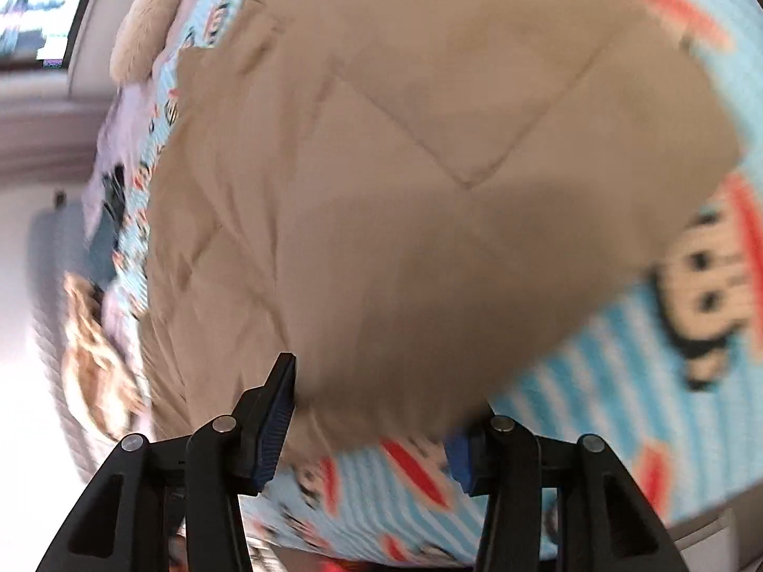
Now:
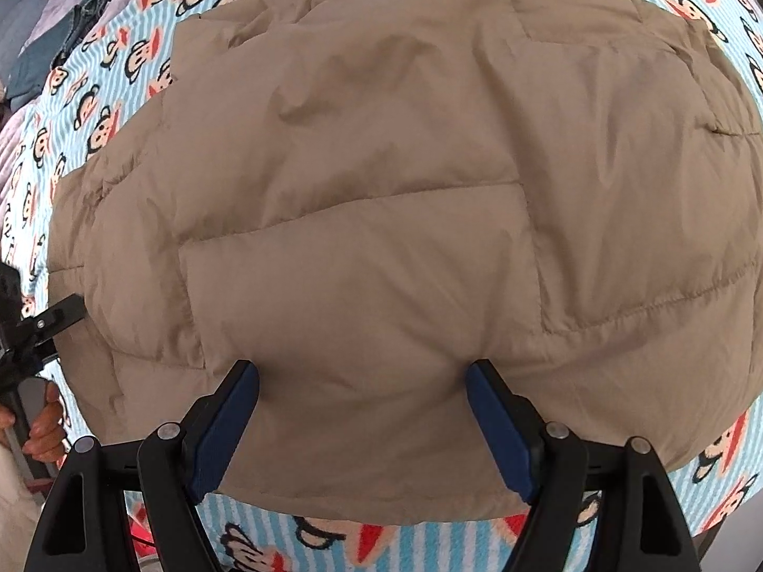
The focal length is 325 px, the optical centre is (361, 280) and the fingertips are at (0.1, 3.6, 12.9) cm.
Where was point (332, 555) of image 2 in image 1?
[322, 513]
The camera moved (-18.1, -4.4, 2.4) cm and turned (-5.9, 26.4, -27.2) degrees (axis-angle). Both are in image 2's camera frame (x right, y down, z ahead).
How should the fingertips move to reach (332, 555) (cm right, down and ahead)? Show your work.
In image 1: (322, 513)
Lens distortion: too large to triangulate
Depth ≈ 16.2 cm
Right of the camera ≈ -2.0 cm
Down from the camera ≈ 18.9 cm
Offset = (right, down, depth) - fingertips = (-2.0, 18.9, 16.2) - (0.1, 3.6, 12.9) = (-2.1, 15.3, 3.3) cm
Would closing now pinch that exact spot? no
